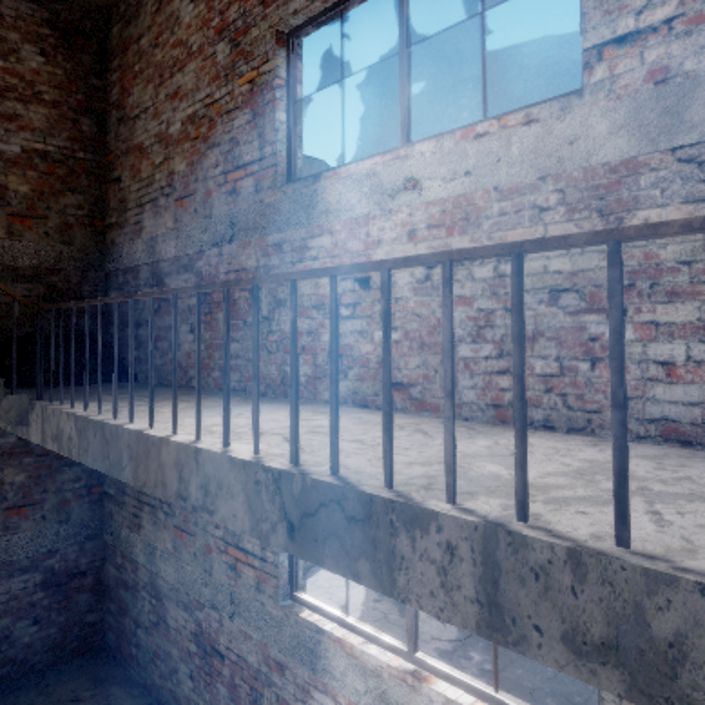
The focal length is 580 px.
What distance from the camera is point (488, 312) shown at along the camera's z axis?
11.4 ft

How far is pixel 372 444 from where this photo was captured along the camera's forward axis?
2.86 m

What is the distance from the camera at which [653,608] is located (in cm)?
141

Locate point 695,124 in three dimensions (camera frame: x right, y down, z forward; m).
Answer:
(1.56, -1.06, 2.71)

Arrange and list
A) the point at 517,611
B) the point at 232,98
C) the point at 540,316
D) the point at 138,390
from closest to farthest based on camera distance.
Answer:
1. the point at 517,611
2. the point at 540,316
3. the point at 232,98
4. the point at 138,390

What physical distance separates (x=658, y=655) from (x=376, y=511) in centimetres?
85

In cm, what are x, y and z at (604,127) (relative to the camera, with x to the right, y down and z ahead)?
(127, -116, 298)

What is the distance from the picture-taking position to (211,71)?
5544mm

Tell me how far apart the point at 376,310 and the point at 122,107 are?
512 cm

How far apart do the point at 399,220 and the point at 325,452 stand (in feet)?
6.23

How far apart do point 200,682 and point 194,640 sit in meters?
0.38

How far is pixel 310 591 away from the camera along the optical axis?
1643 cm

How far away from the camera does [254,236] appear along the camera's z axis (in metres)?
5.09

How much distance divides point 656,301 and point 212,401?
324cm

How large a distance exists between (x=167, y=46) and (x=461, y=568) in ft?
21.2

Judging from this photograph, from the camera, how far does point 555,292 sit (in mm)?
3201

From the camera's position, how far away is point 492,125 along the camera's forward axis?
342 cm

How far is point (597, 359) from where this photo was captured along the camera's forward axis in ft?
10.1

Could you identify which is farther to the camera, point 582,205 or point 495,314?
point 495,314

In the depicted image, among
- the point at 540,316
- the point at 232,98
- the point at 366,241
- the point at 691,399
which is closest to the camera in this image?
the point at 691,399

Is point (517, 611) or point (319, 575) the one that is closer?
point (517, 611)

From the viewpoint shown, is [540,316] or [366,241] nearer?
[540,316]

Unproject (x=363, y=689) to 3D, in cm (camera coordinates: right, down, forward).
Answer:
(5, 237, 431)
